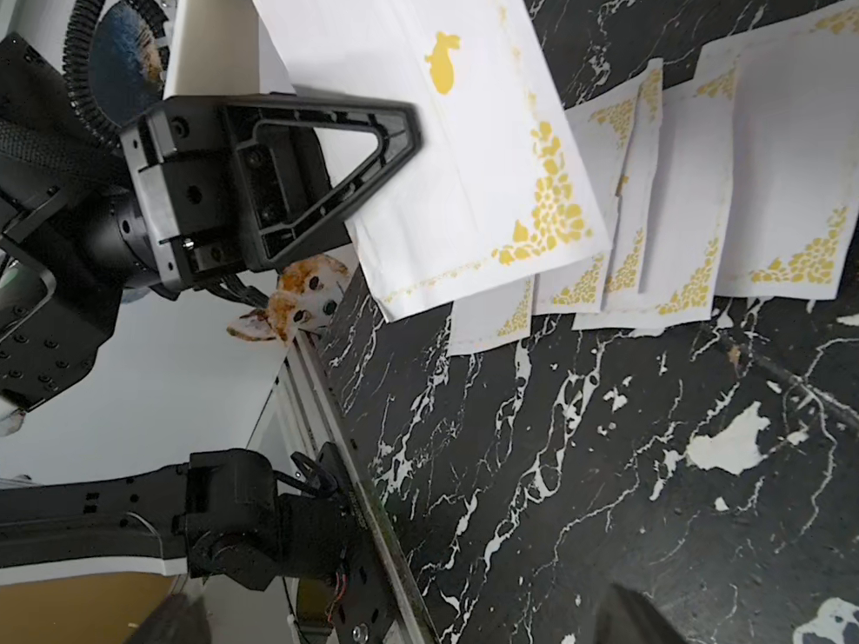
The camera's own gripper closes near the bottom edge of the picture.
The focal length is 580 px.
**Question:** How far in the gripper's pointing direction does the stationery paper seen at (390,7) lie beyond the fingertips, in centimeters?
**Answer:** Roughly 14.5 centimeters.

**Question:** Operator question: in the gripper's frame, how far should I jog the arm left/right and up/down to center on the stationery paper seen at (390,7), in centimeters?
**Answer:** Left: 0.6 centimeters and up: 7.9 centimeters.

